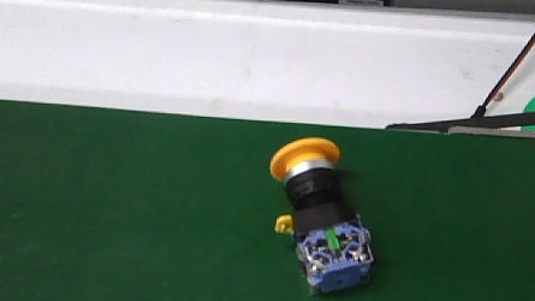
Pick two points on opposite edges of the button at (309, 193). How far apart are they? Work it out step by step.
Actual span ≈ 8.0 cm
Edge pixels: (290, 142), (344, 288)
Span in the image = √((344 − 290)² + (288 − 142)²) = 156 px
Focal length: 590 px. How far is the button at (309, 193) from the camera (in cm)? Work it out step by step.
Distance from the camera = focal length × actual span ÷ span in the image = 590 × 8.0 ÷ 156 = 30.3 cm
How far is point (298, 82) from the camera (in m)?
0.460
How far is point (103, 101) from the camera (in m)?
0.457
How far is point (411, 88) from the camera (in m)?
0.452
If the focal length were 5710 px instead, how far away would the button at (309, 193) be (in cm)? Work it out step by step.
Distance from the camera = focal length × actual span ÷ span in the image = 5710 × 8.0 ÷ 156 = 292.8 cm
